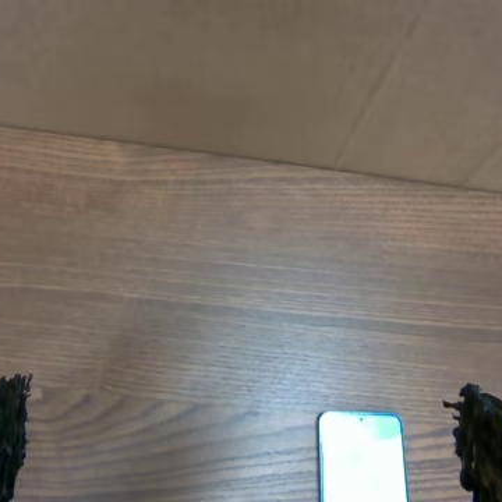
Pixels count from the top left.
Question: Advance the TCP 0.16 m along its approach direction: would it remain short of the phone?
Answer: yes

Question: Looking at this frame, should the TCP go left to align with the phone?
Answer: no

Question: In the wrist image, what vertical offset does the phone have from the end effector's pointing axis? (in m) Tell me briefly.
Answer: Go 0.246 m down.

